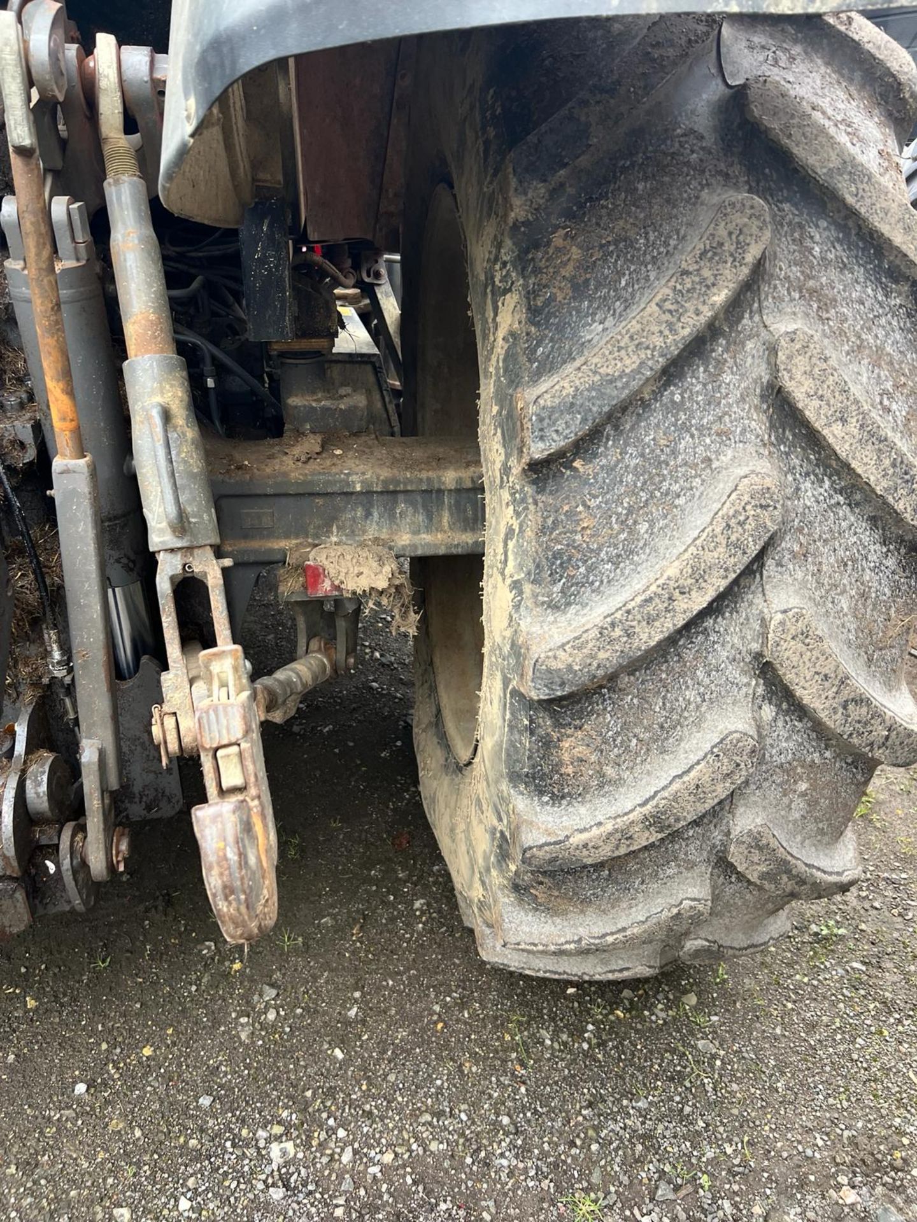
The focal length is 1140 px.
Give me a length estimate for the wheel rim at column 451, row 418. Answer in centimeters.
About 96.0 centimeters.

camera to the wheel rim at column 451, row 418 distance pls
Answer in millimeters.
About 1927 millimeters.

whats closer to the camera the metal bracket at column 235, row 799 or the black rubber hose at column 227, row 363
The metal bracket.

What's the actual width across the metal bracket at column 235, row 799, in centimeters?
About 8.1 centimeters.

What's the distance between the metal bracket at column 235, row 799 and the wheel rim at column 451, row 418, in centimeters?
About 92.9 centimeters.

